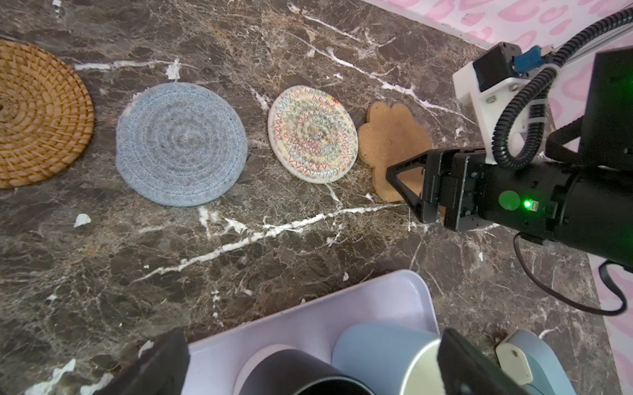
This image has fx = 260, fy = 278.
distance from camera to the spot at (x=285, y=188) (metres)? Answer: 0.264 m.
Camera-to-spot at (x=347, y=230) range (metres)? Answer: 0.286 m.
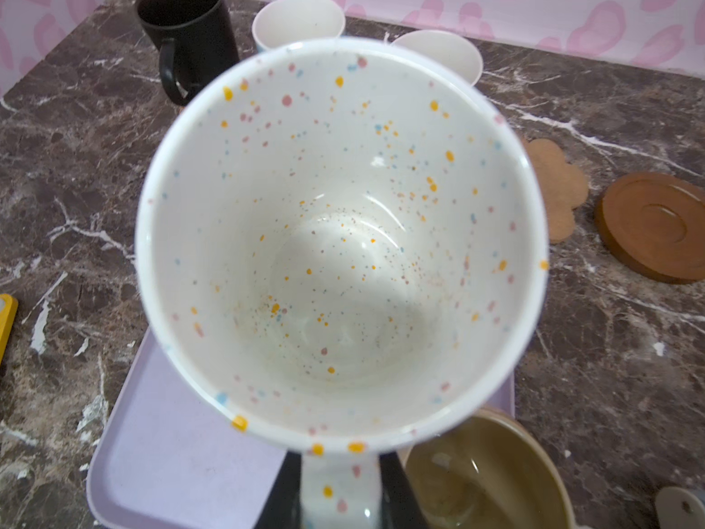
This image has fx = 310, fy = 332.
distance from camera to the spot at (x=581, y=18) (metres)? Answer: 0.414 m.
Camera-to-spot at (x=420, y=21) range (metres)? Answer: 0.470 m.
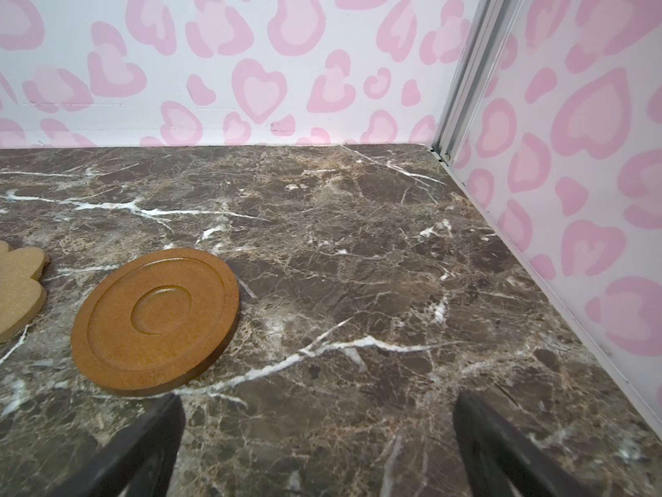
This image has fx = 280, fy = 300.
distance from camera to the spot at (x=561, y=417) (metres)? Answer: 0.187 m.
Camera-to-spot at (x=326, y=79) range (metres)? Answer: 0.388 m.
